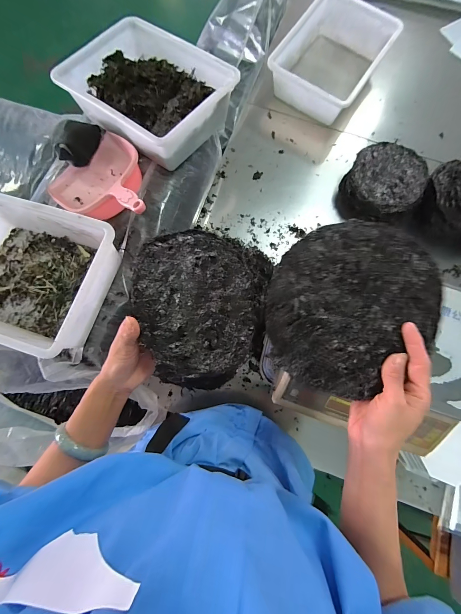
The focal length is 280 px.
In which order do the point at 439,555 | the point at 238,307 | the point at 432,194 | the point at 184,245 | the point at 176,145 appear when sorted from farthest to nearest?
the point at 439,555 > the point at 432,194 > the point at 176,145 > the point at 238,307 > the point at 184,245

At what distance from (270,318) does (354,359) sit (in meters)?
0.112

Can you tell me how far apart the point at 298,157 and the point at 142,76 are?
1.587ft

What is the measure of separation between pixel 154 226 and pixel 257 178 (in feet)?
1.262

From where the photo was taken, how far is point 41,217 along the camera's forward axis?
0.607 metres

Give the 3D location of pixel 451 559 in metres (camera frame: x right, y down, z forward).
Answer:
(0.681, 0.779, 0.853)

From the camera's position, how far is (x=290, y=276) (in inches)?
13.35

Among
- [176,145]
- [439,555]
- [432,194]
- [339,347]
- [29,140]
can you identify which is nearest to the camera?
[339,347]

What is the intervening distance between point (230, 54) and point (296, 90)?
23.0 centimetres

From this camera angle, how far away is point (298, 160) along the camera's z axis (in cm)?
87.5

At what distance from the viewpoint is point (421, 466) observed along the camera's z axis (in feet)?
2.100

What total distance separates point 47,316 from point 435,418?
81.3 cm

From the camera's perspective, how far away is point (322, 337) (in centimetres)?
34.0

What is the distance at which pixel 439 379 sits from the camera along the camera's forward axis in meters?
0.485

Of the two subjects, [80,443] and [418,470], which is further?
[418,470]

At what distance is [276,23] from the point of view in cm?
94.3

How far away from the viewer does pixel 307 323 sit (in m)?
0.340

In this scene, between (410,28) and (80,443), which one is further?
(410,28)

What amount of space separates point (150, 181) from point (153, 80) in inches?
9.74

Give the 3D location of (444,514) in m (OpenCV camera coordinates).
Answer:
(0.528, 0.513, 0.683)

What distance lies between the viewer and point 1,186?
36.85 inches

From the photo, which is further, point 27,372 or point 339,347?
point 27,372

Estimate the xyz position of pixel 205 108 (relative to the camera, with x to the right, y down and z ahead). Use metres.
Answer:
(-0.056, -0.445, 0.619)
